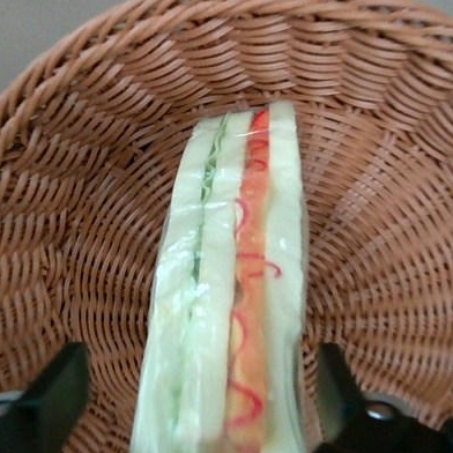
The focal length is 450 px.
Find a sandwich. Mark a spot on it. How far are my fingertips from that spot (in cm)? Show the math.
Where the fingertips would meet: at (205, 355), depth ≈ 16.3 cm
Sandwich: at (229, 309), depth ≈ 13.6 cm
Forward = object depth - fingertip depth = 13.6 - 16.3 = -2.7 cm
Right of the fingertips ≈ 0.9 cm
Down from the fingertips ≈ -2.3 cm
Distance = √(forward² + right² + down²) = √((-2.7)² + 0.9² + (-2.3)²) = 3.7 cm
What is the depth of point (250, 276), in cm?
14.2
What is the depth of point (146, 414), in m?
0.12
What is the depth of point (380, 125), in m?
0.20
